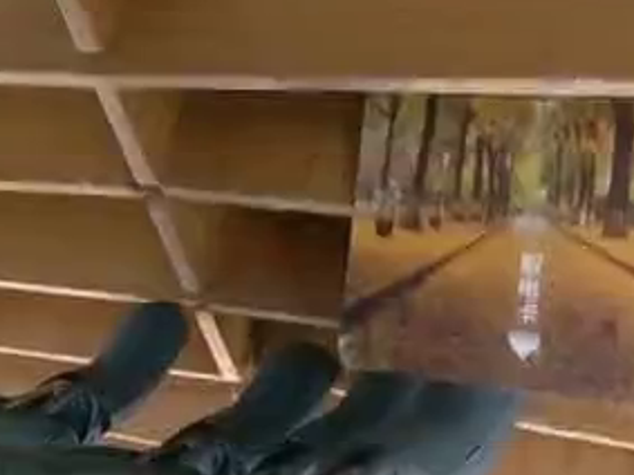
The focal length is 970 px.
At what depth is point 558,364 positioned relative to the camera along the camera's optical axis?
0.435ft

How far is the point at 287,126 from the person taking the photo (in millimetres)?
155

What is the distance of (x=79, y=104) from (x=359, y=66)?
0.066m

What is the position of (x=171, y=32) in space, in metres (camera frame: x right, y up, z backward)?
(-0.021, 0.029, -0.138)

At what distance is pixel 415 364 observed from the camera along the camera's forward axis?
138 millimetres

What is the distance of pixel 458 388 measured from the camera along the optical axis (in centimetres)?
14.8

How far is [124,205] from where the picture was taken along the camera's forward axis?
0.192 metres

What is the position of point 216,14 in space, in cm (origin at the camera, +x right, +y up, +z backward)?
(-1.4, 3.2, -13.7)

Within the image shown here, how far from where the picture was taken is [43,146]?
17.0cm

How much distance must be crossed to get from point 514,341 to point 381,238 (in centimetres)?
2.4

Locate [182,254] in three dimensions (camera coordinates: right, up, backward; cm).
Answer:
(-2.3, -0.3, -16.6)

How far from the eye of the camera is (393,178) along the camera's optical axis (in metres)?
0.141

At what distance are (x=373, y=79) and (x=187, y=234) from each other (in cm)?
5.5

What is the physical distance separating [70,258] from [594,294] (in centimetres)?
10.4

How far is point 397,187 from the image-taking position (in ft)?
0.462

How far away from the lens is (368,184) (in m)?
0.142

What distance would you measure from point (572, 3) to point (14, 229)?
0.409 feet
